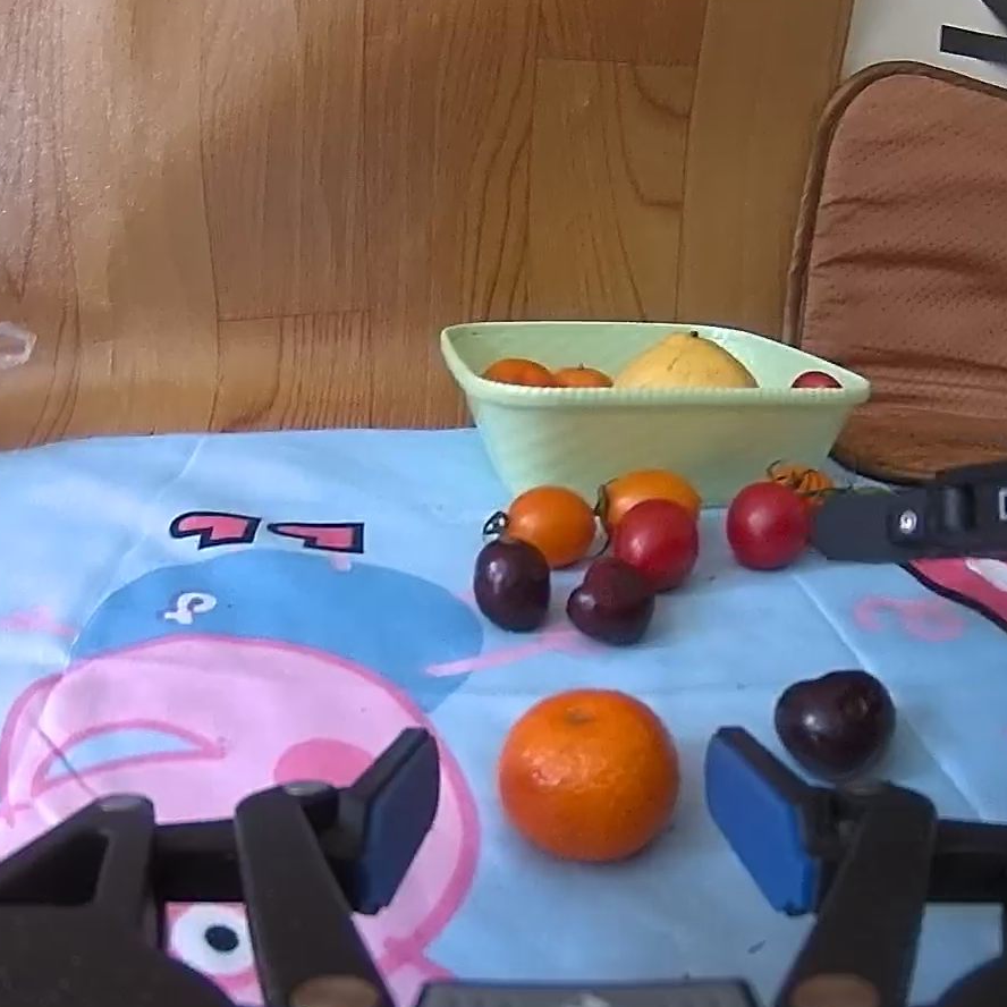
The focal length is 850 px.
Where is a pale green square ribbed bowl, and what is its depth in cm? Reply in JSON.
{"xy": [573, 439], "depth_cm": 30.9}
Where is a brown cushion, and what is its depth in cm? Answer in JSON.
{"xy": [1001, 260], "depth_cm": 47.0}
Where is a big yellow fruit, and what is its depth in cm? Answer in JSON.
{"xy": [686, 362], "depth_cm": 32.9}
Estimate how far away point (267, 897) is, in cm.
7.3
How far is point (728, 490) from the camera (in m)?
0.338
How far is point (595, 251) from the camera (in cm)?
45.6
